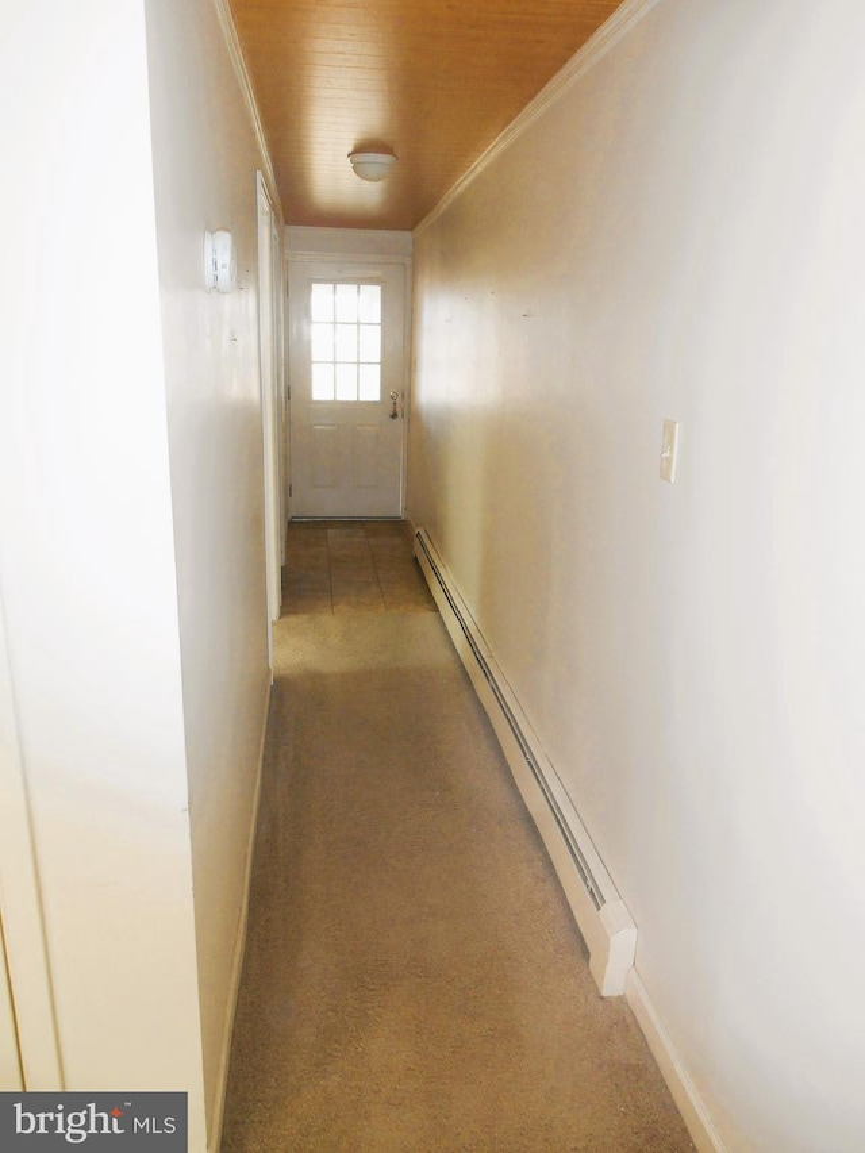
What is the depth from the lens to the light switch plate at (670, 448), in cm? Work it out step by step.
Edges: (671, 420), (666, 482)
Real size across the line of sight ≈ 12.2 cm
Size in the image = sqrt((671 - 666)^2 + (482 - 420)^2) = 62 px
Focal length ≈ 830 px
Distance from the camera = focal length * real size / size in the image = 830 * 12.2 / 62 = 163.3 cm
